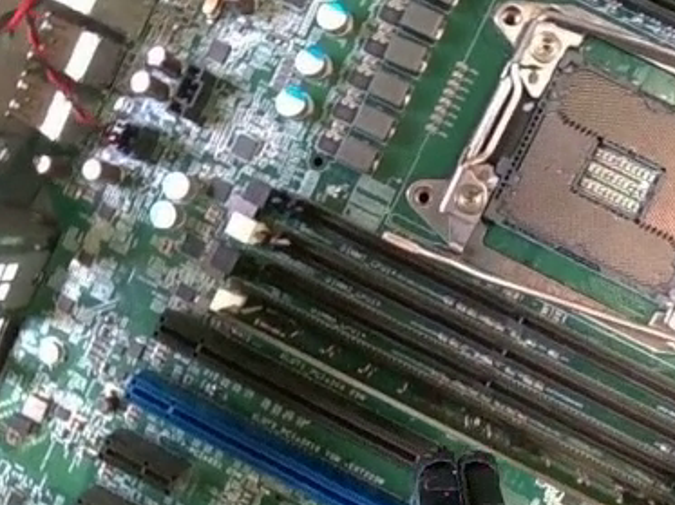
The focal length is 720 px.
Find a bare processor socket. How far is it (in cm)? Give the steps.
Position in the image: (614, 181)
Edge pixels: (588, 266), (667, 48)
Apparent size = √((667 - 588)² + (266 - 48)²) = 232 px
Real size ≈ 6.3 cm
Distance from the camera = focal length · real size / apparent size = 720 · 6.3 / 232 = 19.6 cm
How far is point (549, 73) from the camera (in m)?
0.199
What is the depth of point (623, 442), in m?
0.202
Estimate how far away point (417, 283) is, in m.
0.205
